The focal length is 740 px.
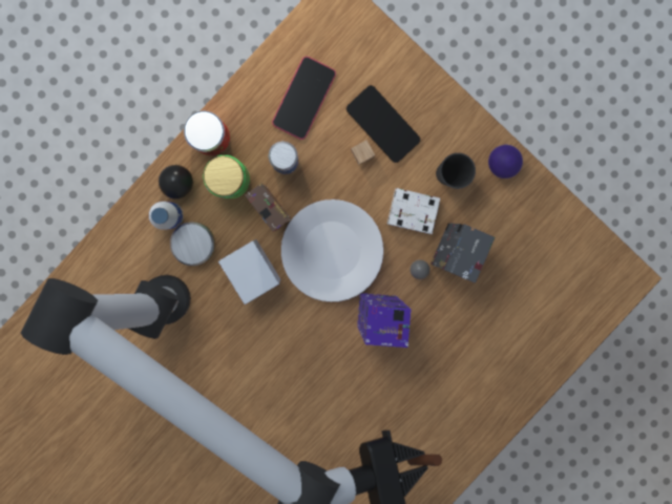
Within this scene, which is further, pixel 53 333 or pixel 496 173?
pixel 496 173

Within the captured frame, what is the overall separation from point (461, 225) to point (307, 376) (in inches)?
17.26

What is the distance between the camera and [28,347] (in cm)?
146.3

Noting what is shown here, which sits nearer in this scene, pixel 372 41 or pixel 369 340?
pixel 369 340

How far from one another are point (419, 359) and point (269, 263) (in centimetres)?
36.3

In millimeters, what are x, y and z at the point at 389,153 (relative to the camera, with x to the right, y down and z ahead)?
(105, -195, 1464)

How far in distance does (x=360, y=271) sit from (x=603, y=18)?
1307 millimetres

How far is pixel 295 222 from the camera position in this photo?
4.762 feet

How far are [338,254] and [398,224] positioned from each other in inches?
5.27

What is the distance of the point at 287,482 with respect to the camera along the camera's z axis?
1089 millimetres

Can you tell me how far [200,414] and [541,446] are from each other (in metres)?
1.550

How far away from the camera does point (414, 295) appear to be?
4.888 ft

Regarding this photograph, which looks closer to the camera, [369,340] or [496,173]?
[369,340]

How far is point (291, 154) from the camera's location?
1.331 meters

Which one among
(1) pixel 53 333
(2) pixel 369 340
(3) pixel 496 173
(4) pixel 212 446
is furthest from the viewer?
(3) pixel 496 173

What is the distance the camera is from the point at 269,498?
4.921ft

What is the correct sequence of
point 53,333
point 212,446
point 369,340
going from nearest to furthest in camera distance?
point 53,333
point 212,446
point 369,340

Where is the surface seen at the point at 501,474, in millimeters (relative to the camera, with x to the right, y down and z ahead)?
(515, 691, 2296)

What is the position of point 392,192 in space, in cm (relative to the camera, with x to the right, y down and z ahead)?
(11.2, -11.9, 147.7)

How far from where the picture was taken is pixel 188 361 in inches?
58.18

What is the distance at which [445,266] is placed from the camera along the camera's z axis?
1.339 meters

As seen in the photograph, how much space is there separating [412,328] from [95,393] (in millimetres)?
648

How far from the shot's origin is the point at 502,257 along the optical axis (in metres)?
1.493
